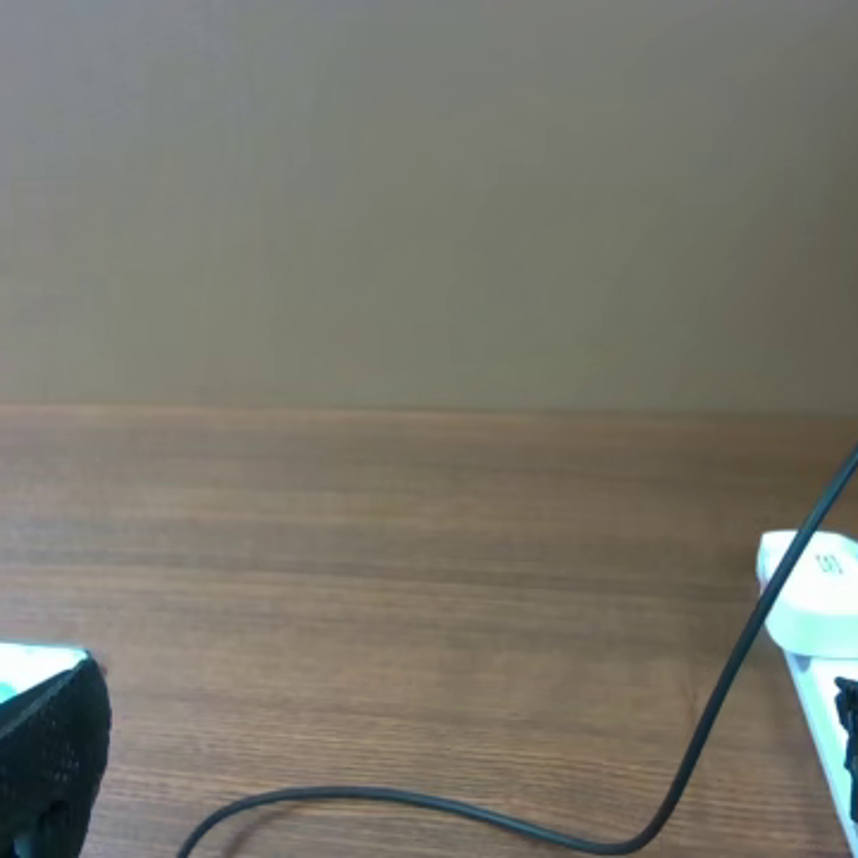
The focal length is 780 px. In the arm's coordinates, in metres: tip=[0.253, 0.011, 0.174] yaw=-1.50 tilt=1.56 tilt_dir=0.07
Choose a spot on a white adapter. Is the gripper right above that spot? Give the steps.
White adapter: pixel (852, 620)
Where the gripper would land: below the picture
Error right in the picture ≈ 0.154 m
Error up in the picture ≈ 0.191 m
Picture right, in the arm's axes = (cos(yaw), sin(yaw)) = (cos(-1.50), sin(-1.50)) = (0.071, -0.997)
Picture up, in the arm's axes = (-sin(yaw), cos(yaw)) = (0.997, 0.071)
Move = error right × picture right + error up × picture up = 0.154 × (0.071, -0.997) + 0.191 × (0.997, 0.071) = (0.201, -0.140) m
Target = tip + move = (0.253, 0.011) + (0.201, -0.140) = (0.454, -0.129) m
Distance to move = √(0.201² + (-0.140)²) = 0.245 m
Lined up (within 0.02 m)? 0.245 ≥ 0.02, so no
